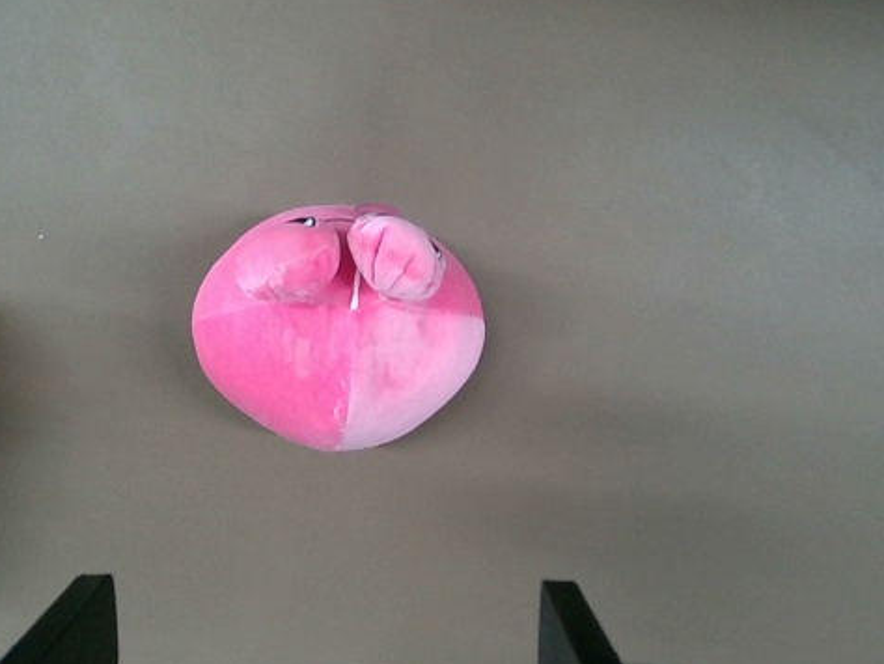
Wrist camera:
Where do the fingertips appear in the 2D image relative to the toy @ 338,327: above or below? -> below
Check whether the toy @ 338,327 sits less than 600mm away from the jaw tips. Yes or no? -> yes
